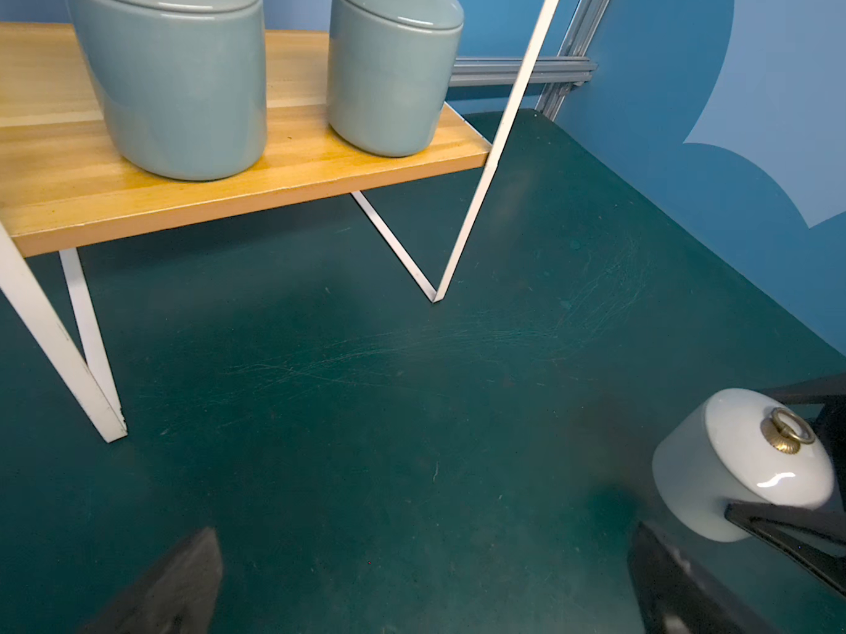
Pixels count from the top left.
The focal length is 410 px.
- gap fingertips the grey-blue tea canister at <165, 0> (centimetres): 19.1
- fingertip plane to the white canister at <745, 450> (centimetres): 12.7
- the white canister at <745, 450> offset from gripper (L/R) (centimetres; use signs: + is right): +20.1
